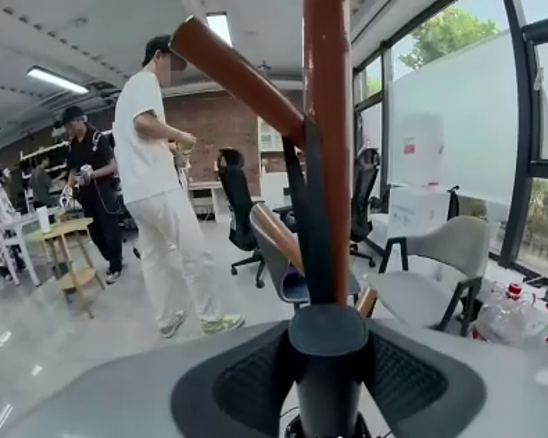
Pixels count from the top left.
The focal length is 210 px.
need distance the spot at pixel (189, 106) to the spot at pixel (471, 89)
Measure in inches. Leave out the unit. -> 181.0
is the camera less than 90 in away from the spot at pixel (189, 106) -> no
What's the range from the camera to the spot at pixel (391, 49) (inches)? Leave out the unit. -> 77.9
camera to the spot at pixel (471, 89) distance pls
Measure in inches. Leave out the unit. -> 40.2
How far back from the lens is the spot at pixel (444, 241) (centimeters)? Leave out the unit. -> 83.1
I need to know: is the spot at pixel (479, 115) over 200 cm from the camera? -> no
